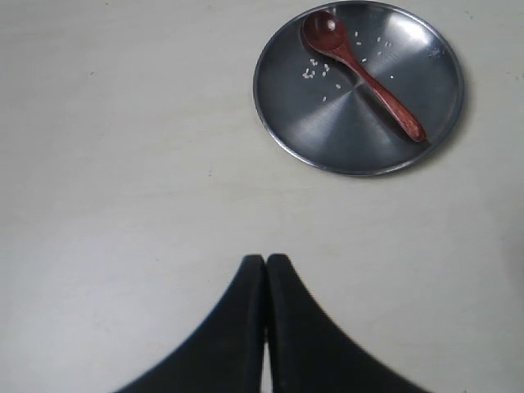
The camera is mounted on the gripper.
State whether the spoon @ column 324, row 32 appears left or right of the gripper. right
The spoon: does the gripper go up or down in its camera picture to point straight at it? up
Tell me how much farther the gripper must advance to line up with the spoon. about 357 mm
